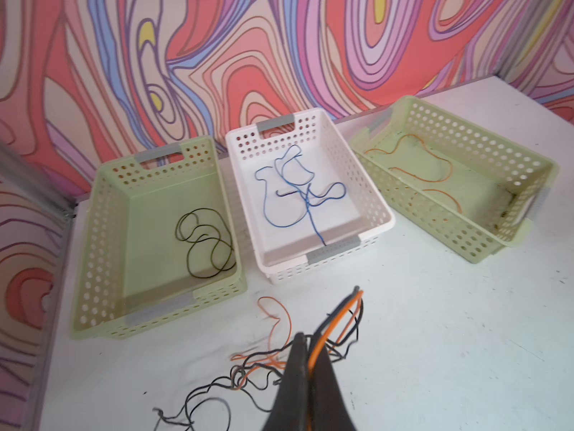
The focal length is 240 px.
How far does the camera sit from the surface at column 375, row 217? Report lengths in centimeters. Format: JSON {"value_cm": 39.2}
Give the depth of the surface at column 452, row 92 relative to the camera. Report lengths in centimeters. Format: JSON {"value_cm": 62.3}
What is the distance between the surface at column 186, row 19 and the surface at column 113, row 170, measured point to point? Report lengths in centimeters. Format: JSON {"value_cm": 28.0}
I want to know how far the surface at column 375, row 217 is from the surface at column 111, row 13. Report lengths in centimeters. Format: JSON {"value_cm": 50.2}
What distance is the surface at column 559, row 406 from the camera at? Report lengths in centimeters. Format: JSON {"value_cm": 27.6}
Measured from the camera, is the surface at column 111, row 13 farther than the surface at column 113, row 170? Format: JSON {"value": false}
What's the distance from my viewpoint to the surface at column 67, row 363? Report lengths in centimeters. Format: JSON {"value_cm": 37.3}
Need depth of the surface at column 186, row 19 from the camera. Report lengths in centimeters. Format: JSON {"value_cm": 40.8}
